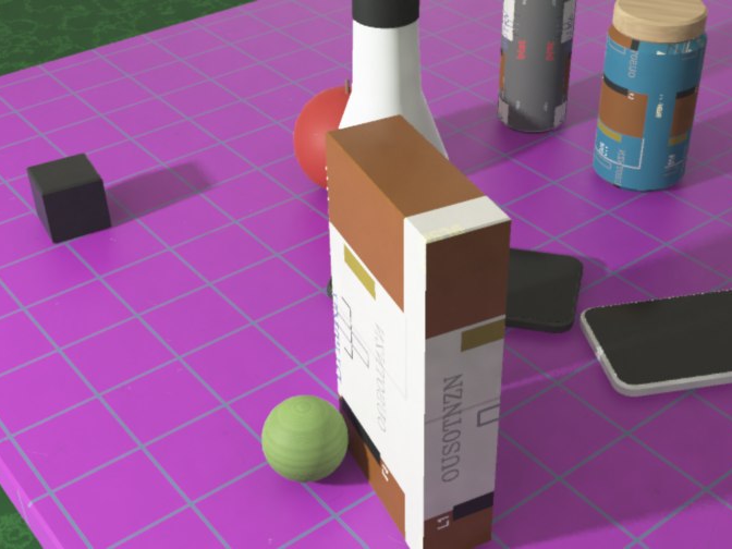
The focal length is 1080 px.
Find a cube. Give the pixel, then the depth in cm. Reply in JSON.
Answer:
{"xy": [69, 197], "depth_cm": 71.1}

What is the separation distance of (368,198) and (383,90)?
0.241 ft

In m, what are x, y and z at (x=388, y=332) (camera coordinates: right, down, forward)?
(0.009, 0.025, 0.456)

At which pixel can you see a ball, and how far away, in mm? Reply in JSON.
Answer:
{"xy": [304, 438], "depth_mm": 518}

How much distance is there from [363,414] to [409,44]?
0.575ft

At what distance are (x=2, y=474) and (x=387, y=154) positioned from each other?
0.915 ft

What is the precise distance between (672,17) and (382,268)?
35.0cm

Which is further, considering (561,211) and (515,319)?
(561,211)

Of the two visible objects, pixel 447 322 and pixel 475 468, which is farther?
pixel 475 468

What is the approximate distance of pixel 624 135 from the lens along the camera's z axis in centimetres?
73.3

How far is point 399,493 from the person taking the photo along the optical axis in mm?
501

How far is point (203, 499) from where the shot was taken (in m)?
0.537

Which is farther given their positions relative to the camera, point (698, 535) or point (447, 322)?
point (698, 535)

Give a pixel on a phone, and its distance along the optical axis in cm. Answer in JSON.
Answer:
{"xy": [721, 338], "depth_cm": 61.5}

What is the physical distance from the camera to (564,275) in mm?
668

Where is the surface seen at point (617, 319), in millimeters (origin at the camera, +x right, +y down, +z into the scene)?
(147, 26, 631)

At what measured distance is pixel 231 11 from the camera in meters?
1.043

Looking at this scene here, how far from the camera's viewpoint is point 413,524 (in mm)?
494

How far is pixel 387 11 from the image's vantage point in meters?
0.465

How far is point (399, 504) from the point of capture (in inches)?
19.91

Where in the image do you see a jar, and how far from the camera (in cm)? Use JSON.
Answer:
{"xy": [649, 93], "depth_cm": 70.8}
